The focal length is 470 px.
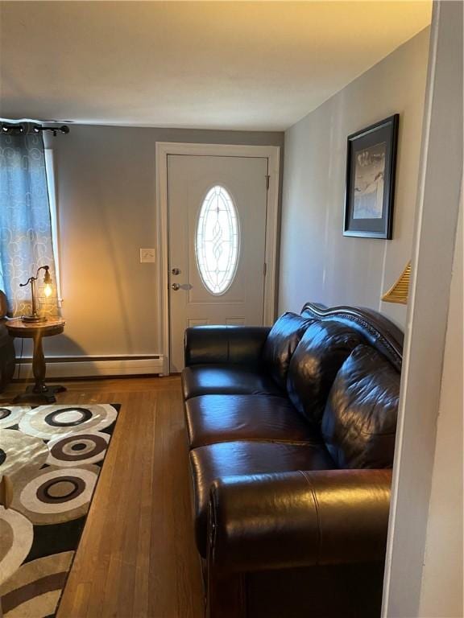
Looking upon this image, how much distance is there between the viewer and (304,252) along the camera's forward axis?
3.63m

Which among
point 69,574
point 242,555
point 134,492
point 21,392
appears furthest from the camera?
point 21,392

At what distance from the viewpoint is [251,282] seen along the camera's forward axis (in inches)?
174

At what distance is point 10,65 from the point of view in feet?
8.20

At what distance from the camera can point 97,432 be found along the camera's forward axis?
3.18 m

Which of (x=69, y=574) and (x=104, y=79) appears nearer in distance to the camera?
(x=69, y=574)

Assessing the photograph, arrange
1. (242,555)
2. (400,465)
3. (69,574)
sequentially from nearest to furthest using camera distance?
1. (400,465)
2. (242,555)
3. (69,574)

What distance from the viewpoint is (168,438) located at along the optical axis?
315cm

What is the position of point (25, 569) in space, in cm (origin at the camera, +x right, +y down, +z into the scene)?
(-85, 107, 193)

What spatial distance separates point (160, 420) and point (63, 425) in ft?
2.21

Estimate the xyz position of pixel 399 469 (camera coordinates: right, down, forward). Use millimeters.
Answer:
(259, 247, 724)

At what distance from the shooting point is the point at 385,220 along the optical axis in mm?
2283

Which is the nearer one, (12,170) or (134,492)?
(134,492)

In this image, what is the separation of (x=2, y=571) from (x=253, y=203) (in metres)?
3.32

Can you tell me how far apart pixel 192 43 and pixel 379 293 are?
1.48 m

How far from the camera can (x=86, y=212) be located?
13.5ft

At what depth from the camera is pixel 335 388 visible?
80.9 inches

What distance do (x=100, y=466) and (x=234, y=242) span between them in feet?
7.68

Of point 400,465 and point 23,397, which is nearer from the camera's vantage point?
point 400,465

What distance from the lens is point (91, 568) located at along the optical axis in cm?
195

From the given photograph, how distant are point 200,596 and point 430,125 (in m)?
1.84

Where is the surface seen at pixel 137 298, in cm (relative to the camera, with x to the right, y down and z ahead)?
(-87, -9, 430)

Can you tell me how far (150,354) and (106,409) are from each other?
917 millimetres
